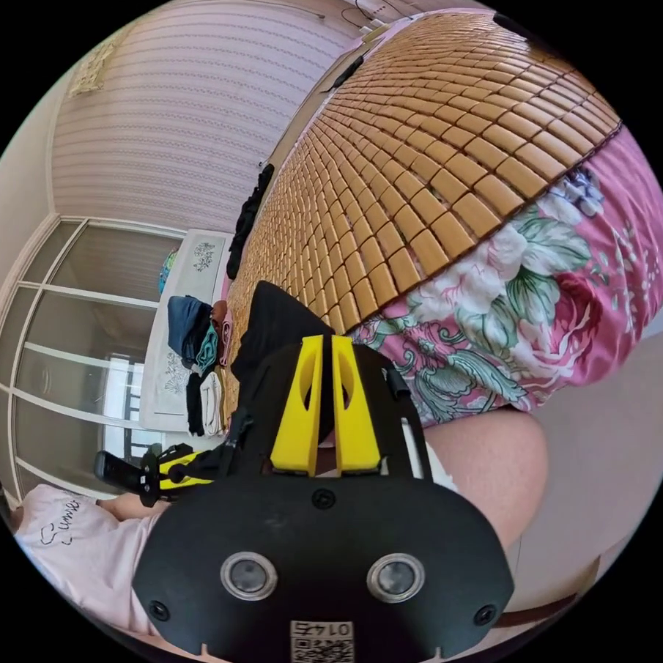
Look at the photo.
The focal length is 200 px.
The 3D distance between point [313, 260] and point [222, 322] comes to six hundred fifty-eight millimetres.
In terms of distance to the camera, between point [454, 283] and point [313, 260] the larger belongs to point [313, 260].
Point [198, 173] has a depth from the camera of one thousand seventy-four millimetres.
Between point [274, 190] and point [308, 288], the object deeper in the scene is point [274, 190].
